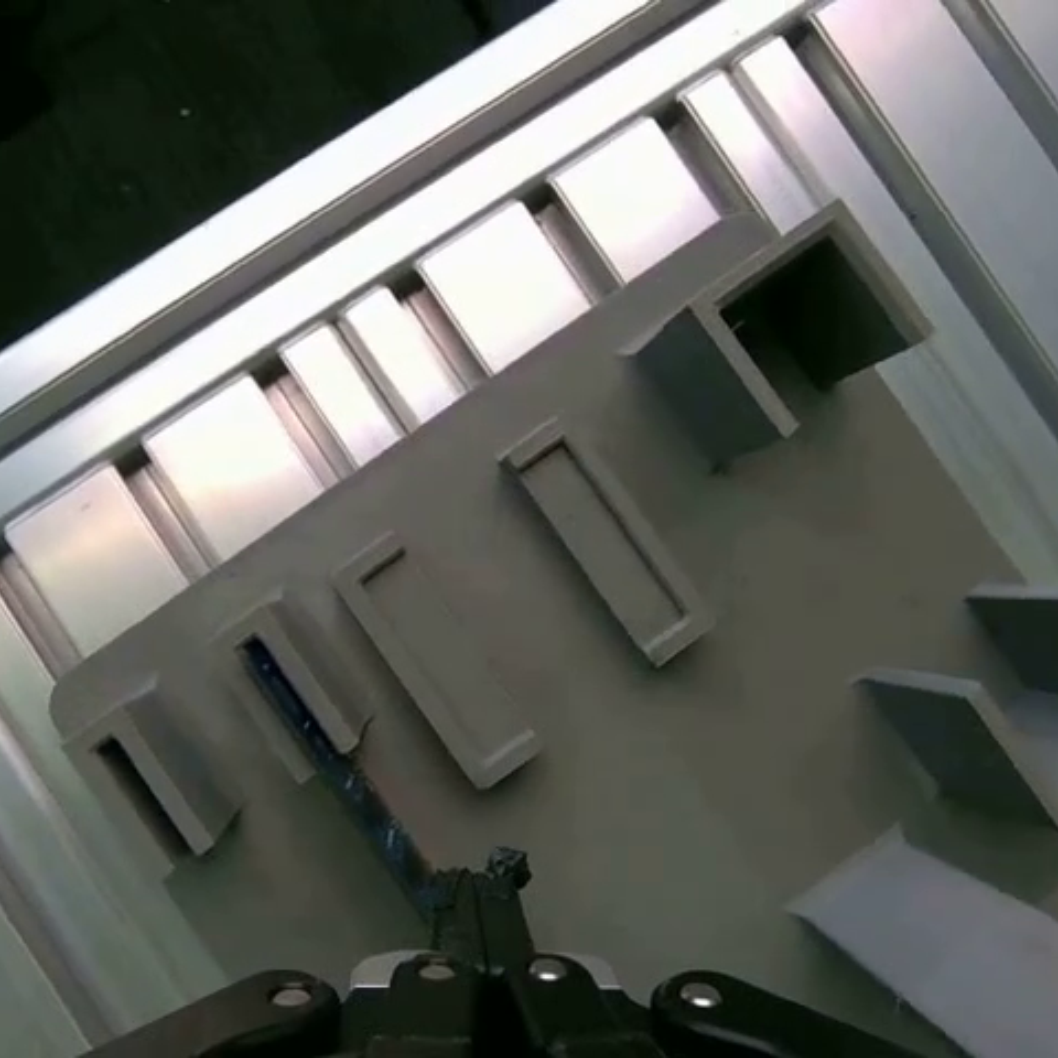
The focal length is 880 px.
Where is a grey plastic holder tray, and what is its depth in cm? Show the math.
Position in the image: (384, 585)
Edges: (361, 554), (515, 770)
Size in the image = √((515 - 361)² + (770 - 554)²) = 265 px
Physical size ≈ 5.8 cm
Distance from the camera = focal length · physical size / size in the image = 880 · 5.8 / 265 = 19.3 cm
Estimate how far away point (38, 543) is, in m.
0.209
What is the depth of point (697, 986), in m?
0.112
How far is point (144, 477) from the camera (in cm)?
21.5
